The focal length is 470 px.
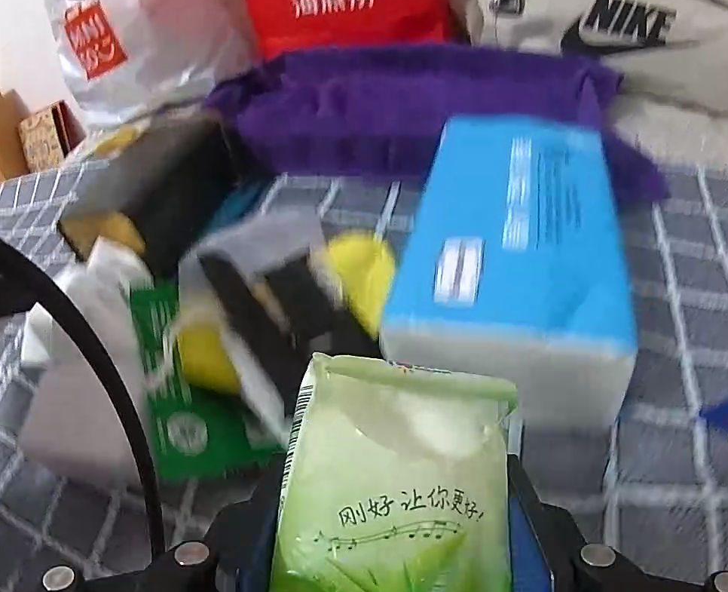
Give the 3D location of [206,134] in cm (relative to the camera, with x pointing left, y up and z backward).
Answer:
(10.9, 11.3, -29.6)

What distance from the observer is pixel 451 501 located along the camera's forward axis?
8.7cm

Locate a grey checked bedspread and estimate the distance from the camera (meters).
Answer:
[725, 438], 0.141 meters

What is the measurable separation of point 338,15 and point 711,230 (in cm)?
41.5

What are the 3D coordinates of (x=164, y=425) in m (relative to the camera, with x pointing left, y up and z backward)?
(0.081, -0.050, -0.169)

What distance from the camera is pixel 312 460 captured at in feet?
0.31

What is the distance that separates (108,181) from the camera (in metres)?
0.27

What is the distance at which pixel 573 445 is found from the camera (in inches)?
6.26

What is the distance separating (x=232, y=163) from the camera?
327mm

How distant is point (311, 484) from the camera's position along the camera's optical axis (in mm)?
91

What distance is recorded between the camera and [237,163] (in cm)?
33.1

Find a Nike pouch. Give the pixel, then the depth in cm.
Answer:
(627, 16), 32.7 cm

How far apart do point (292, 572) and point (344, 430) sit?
33 millimetres

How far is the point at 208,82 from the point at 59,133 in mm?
524

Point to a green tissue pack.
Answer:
(397,513)

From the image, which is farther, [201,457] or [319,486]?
[201,457]

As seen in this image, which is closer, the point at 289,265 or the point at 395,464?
the point at 395,464

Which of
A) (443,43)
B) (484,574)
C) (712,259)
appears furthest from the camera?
(443,43)

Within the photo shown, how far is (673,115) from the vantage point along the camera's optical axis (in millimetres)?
344

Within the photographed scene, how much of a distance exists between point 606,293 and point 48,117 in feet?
3.34

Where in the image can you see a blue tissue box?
(514,280)
